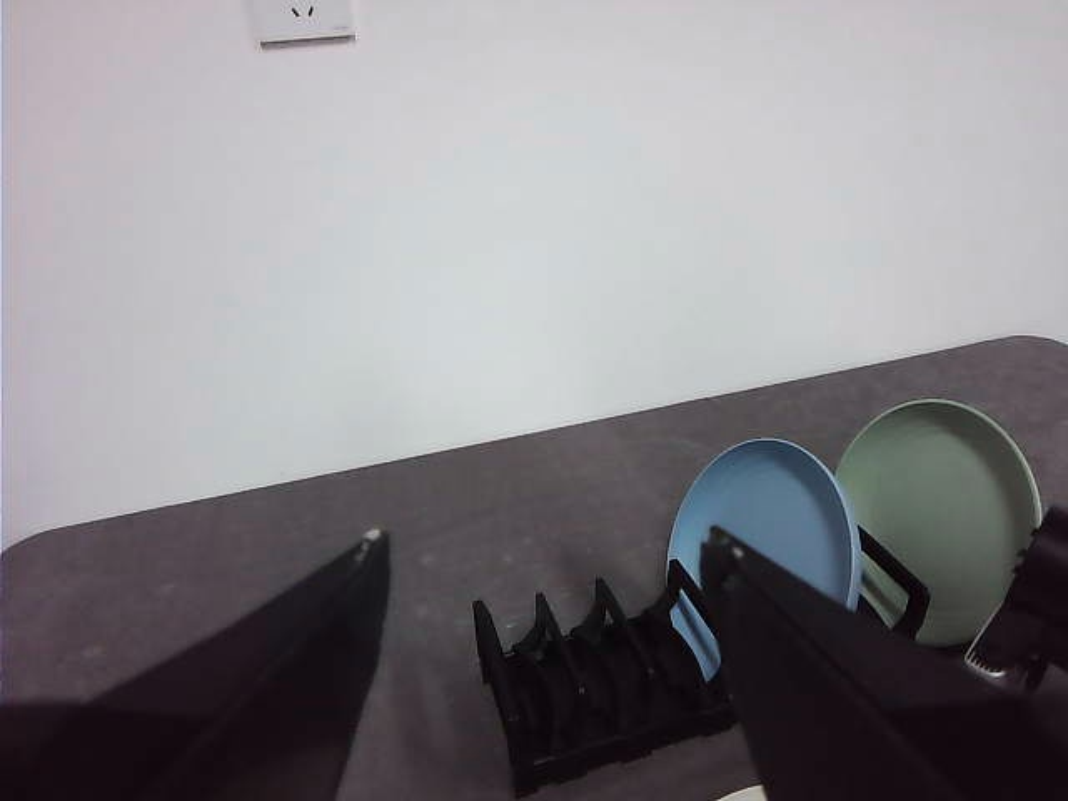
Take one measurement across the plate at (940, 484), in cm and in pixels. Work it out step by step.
True size ≈ 13.6 cm
Opposite edges: (886, 547), (1032, 473)
Size in the image = √((1032 - 886)² + (547 - 473)²) = 164 px
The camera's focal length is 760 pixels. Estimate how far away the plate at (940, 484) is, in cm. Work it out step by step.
Depth = focal length × true size / size in the image = 760 × 13.6 / 164 = 63.0 cm
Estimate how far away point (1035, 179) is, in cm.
100.8
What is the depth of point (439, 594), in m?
0.72
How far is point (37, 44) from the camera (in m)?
0.67
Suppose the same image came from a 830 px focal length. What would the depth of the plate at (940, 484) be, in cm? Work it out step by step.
Depth = focal length × true size / size in the image = 830 × 13.6 / 164 = 68.8 cm
